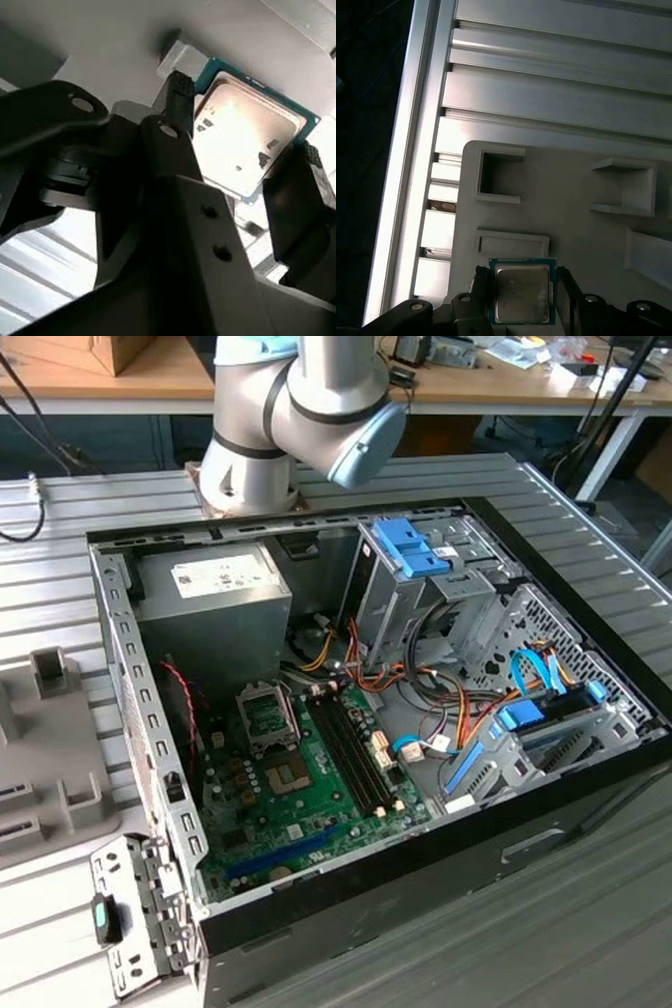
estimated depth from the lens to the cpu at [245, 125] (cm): 15
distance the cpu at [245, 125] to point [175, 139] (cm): 4
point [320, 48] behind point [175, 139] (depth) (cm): 9
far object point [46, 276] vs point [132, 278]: point [46, 276]
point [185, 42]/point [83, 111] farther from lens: point [185, 42]
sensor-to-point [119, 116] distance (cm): 12
